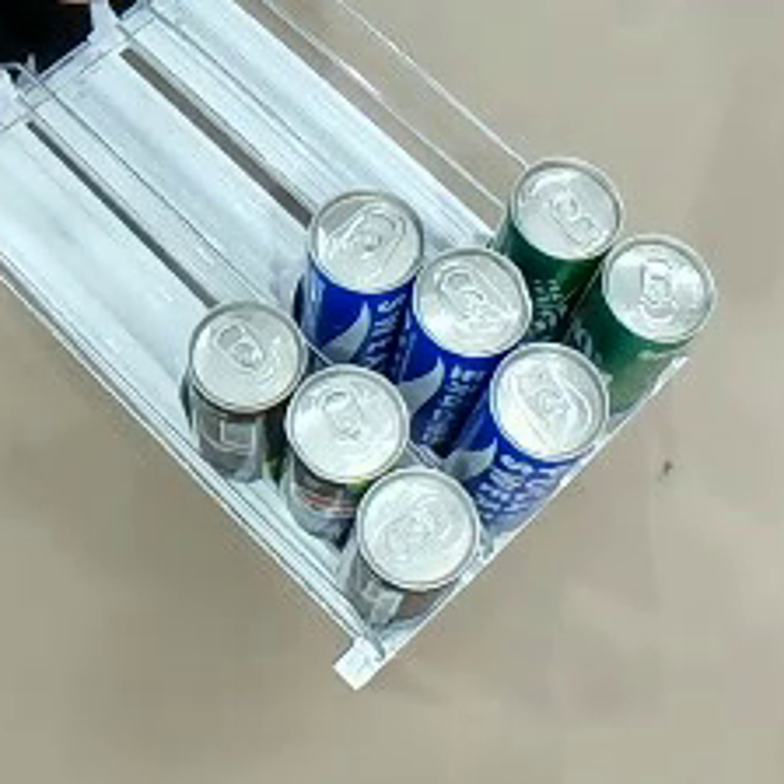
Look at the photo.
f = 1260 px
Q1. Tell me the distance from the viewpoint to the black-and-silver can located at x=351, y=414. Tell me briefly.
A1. About 52.9cm from the camera.

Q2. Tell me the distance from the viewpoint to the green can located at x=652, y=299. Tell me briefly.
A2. About 53.3cm from the camera.

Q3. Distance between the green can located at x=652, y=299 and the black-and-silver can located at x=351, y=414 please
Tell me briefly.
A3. Looks like 14.2cm.

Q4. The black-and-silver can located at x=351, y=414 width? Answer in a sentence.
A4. My estimate is 4.7cm.

